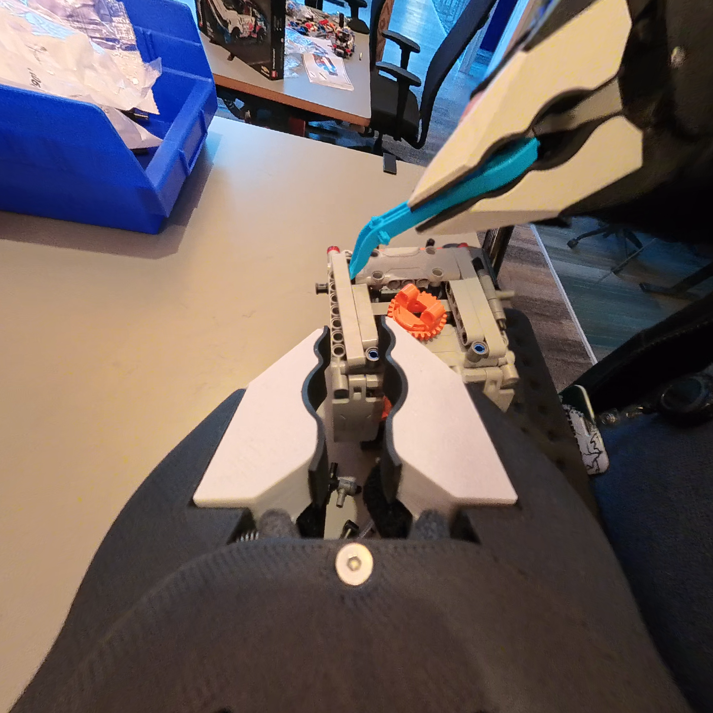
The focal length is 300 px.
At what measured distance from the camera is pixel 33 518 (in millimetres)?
157

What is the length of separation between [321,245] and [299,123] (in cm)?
159.1

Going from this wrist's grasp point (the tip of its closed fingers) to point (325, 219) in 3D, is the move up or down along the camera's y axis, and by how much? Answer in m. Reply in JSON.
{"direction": "up", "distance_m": 0.137}

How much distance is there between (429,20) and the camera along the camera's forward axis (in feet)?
12.567

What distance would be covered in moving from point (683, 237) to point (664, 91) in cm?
20.6

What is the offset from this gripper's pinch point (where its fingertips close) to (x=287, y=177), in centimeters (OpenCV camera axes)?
(-8.2, -19.6, 20.2)

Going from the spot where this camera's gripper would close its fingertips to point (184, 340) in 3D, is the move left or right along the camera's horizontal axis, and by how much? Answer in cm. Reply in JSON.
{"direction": "left", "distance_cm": 13.0}

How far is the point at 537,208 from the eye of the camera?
133 mm

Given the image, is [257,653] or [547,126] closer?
[257,653]

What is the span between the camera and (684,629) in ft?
0.505

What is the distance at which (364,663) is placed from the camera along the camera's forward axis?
40mm

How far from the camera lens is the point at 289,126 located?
4.588 feet

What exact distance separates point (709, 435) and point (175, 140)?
1.405ft

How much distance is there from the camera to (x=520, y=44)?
4.57 inches

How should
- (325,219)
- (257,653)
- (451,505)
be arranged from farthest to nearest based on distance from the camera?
(325,219), (451,505), (257,653)

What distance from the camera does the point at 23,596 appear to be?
0.143 m

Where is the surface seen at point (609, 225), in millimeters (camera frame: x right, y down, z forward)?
(2119, -1094, 2500)

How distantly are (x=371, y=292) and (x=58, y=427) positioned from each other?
204mm

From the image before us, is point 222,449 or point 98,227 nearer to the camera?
point 222,449

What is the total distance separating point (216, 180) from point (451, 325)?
0.315 m

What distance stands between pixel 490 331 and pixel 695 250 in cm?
416.3

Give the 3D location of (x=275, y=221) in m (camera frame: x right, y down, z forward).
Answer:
(-0.085, -0.140, 0.312)

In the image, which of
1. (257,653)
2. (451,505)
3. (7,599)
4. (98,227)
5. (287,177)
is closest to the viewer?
(257,653)

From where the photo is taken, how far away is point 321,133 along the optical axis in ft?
7.223

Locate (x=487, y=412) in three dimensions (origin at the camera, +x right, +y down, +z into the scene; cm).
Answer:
(3.7, 1.6, 8.4)

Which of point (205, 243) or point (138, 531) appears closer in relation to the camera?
point (138, 531)

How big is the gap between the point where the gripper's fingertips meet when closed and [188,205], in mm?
257
